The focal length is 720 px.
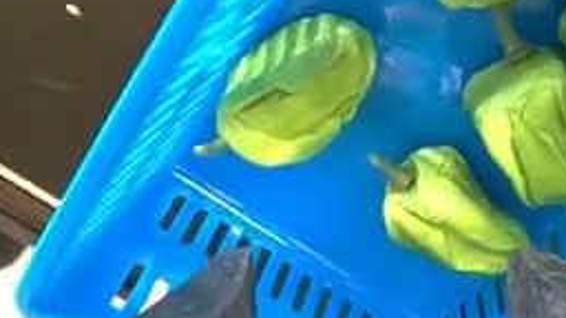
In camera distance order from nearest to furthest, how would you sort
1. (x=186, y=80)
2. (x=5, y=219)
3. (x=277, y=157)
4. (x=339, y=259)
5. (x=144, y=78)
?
1. (x=144, y=78)
2. (x=186, y=80)
3. (x=277, y=157)
4. (x=339, y=259)
5. (x=5, y=219)

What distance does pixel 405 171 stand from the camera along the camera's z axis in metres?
0.175

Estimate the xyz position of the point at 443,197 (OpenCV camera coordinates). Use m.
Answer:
(0.039, 0.009, 0.172)

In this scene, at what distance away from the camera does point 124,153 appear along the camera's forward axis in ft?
0.482

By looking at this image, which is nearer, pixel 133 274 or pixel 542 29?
pixel 542 29

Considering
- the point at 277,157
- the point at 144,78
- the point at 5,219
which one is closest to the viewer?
the point at 144,78

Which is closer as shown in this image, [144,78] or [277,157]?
[144,78]

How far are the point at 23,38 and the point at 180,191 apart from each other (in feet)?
0.194

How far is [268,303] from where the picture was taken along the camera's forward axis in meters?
0.203

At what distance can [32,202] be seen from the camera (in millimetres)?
232

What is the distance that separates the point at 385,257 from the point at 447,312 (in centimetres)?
2.8

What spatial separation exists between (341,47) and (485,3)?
0.111 ft

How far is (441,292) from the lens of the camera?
21.3 centimetres

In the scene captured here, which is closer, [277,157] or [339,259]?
[277,157]

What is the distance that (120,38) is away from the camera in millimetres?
191

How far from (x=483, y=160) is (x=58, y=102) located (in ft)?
0.392

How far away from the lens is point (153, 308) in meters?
0.082

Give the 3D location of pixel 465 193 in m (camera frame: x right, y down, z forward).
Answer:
(0.045, 0.008, 0.174)

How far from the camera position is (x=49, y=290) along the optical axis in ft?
0.560

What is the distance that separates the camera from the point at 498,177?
187 mm

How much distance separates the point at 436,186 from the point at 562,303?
89mm

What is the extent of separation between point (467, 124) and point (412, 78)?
19mm

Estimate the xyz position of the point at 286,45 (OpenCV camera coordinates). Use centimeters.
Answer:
(0.1, -2.6, 16.5)
